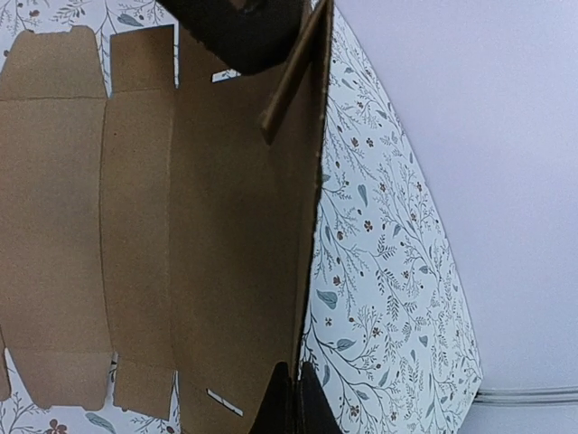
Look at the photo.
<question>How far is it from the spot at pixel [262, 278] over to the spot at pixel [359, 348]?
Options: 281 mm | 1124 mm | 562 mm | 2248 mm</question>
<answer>281 mm</answer>
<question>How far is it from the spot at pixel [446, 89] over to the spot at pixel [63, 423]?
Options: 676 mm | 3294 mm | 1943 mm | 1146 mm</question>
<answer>676 mm</answer>
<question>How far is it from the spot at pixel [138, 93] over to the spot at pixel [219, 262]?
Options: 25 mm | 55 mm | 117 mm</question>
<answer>117 mm</answer>
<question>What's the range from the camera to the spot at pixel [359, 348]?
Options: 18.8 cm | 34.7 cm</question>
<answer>34.7 cm</answer>
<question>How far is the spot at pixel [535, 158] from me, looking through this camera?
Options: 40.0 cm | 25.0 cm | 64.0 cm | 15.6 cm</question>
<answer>40.0 cm</answer>
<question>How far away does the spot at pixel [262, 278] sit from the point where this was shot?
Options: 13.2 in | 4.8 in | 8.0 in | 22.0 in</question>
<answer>4.8 in</answer>
